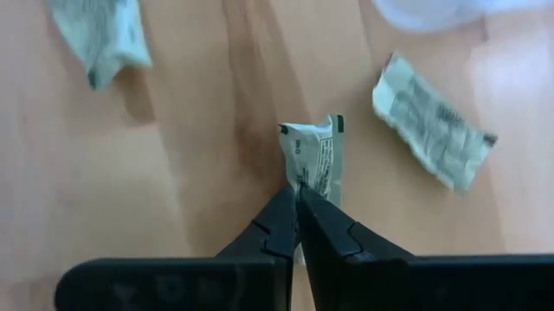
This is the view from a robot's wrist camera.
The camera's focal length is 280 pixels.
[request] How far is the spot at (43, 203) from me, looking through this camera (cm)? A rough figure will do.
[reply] 10cm
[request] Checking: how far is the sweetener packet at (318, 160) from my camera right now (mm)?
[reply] 104mm
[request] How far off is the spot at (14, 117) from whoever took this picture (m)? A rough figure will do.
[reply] 0.10m
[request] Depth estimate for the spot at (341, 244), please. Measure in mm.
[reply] 62mm
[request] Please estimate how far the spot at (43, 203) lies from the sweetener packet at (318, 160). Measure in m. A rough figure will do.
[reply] 0.10m
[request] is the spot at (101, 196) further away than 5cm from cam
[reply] yes
